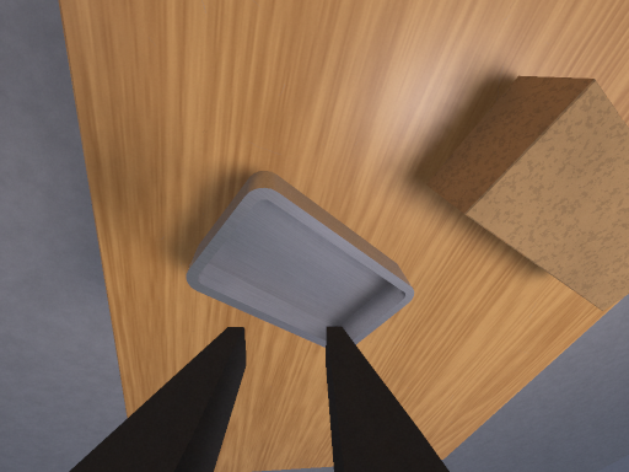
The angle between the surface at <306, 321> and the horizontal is 90 degrees.
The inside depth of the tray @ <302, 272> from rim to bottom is 2.4 cm.
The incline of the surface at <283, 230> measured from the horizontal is 0 degrees.
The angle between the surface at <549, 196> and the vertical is 90 degrees.
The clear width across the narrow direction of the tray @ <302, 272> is 8.0 cm.
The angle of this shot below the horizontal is 57 degrees.
